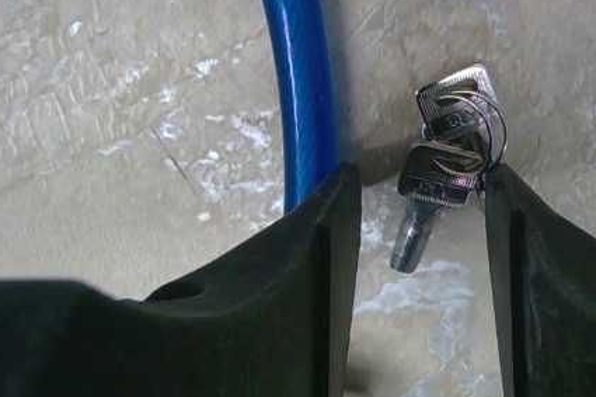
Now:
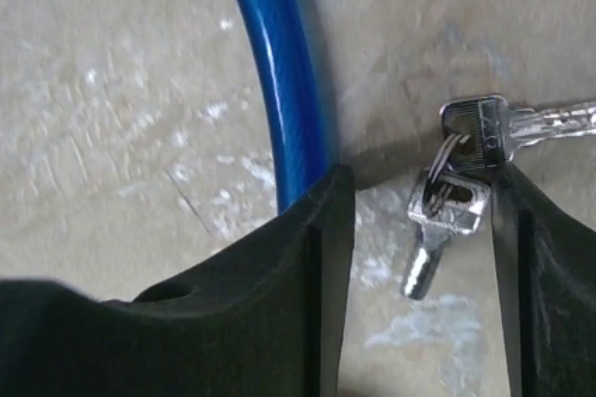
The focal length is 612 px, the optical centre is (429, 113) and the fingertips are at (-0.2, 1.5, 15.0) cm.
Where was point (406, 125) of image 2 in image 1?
[402, 83]
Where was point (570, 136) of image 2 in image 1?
[566, 98]
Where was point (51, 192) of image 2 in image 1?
[30, 151]
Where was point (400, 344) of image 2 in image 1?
[390, 311]
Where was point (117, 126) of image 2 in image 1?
[101, 82]
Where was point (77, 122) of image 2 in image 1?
[60, 77]
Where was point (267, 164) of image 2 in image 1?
[258, 124]
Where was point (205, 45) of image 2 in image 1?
out of view
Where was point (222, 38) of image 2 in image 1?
out of view
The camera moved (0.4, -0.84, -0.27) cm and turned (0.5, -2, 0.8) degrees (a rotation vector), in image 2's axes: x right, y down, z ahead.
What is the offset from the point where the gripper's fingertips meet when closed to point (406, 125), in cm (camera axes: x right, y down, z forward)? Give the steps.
Same point in image 1: (402, 83)
Lens distortion: small
With the camera's turn undone = (402, 83) rotated by (-0.5, 2, -0.8) degrees = (423, 89)
Shift in y = 89 − 125 = -36 px
Pixels from centre = 89 − 113 = -24 px
Depth = (focal length × move down − pixels from centre × move ahead) ÷ shift = (612 × (-0.84) − (-24) × (-0.27)) ÷ (-36) = (-514.08 − 6.48) ÷ (-36) = -520.56 ÷ (-36) = 14.5 cm
Right of the camera = (x − centre x) × depth ÷ focal length = (406 − 429) × 14.5 ÷ 612 = -0.5 cm
Down from the camera = (y − centre y) × depth ÷ focal length = (125 − 113) × 14.5 ÷ 612 = 0.3 cm
From the fingertips = (right, down, depth) − fingertips = (-0.5, 0.3, 14.5) − (-0.2, 1.5, 15.0) = (-0.3, -1.2, -0.5) cm
Is that point where the fingertips would close? maybe
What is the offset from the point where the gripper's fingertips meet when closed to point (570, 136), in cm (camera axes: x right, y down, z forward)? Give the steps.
Same point in image 1: (566, 98)
Lens distortion: small
With the camera's turn undone = (566, 98) rotated by (-0.5, 2, -0.8) degrees = (588, 101)
Shift in y = 101 − 136 = -35 px
Pixels from centre = 101 − 113 = -12 px
Depth = (focal length × move down − pixels from centre × move ahead) ÷ shift = (612 × (-0.84) − (-12) × (-0.27)) ÷ (-35) = (-514.08 − 3.24) ÷ (-35) = -517.32 ÷ (-35) = 14.8 cm
Right of the camera = (x − centre x) × depth ÷ focal length = (570 − 429) × 14.8 ÷ 612 = 3.4 cm
Down from the camera = (y − centre y) × depth ÷ focal length = (136 − 113) × 14.8 ÷ 612 = 0.6 cm
From the fingertips = (right, down, depth) − fingertips = (3.4, 0.6, 14.8) − (-0.2, 1.5, 15.0) = (3.6, -0.9, -0.2) cm
Is that point where the fingertips would close? maybe
